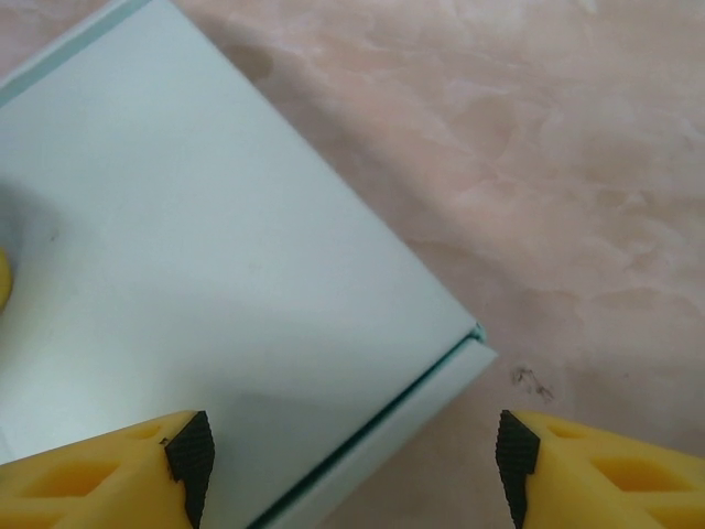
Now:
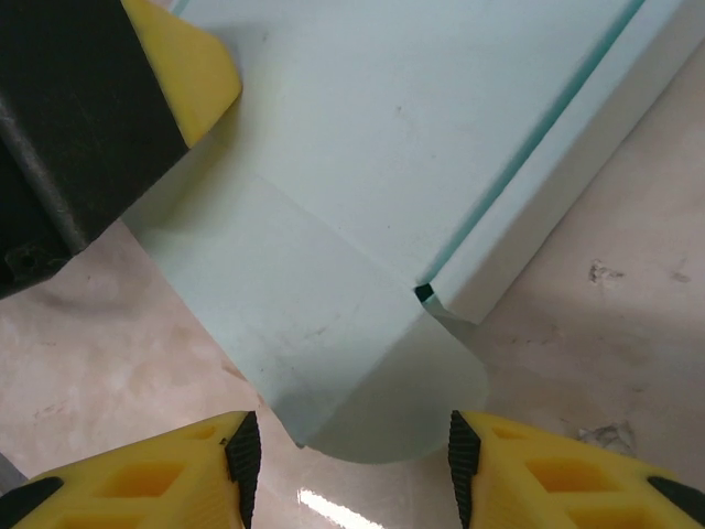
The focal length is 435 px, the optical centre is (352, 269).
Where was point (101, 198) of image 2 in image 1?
moved
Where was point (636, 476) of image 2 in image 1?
on the gripper
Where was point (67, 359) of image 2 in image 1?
out of view
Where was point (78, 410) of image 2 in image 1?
out of view
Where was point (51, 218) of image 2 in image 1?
moved
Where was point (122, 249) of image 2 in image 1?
out of view
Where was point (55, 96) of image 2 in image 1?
out of view
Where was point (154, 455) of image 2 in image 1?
on the gripper
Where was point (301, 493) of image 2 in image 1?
out of view
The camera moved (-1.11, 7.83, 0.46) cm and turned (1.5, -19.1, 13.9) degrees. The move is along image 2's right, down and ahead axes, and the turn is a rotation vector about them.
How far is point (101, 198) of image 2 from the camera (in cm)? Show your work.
Same point in image 1: it moved, so can't triangulate
Estimated depth ≈ 9.7 cm
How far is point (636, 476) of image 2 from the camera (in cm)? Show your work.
Same point in image 1: it moves with the camera, so can't triangulate
Estimated depth ≈ 6.3 cm
